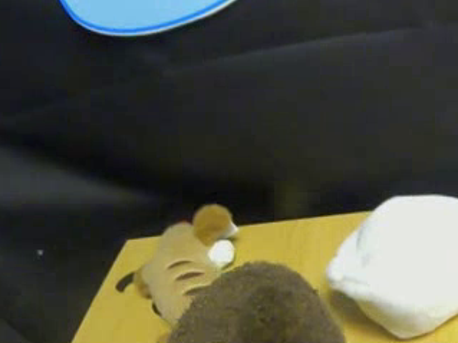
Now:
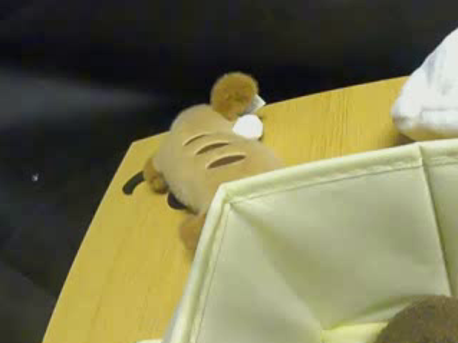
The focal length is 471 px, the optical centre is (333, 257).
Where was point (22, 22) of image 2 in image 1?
[38, 120]
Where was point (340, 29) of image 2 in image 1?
[310, 162]
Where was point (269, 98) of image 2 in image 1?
[243, 222]
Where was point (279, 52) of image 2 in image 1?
[259, 176]
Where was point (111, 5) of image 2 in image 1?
[116, 120]
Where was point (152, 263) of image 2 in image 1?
out of view
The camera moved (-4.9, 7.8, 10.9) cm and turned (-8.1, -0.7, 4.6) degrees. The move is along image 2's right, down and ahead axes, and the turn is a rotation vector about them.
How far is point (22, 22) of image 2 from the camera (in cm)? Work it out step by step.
Same point in image 1: (38, 120)
Lens distortion: too large to triangulate
Estimated depth: about 45.5 cm
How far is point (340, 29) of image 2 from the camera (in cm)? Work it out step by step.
Same point in image 1: (310, 162)
Lens distortion: too large to triangulate
Estimated depth: about 50.9 cm
